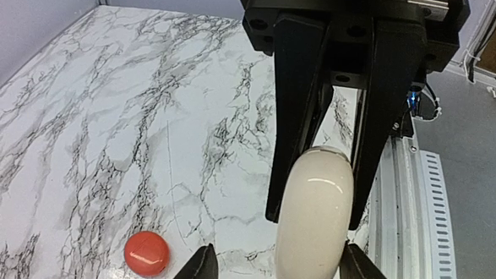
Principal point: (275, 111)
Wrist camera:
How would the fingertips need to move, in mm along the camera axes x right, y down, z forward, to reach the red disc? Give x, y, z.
(-132, 86, 153)
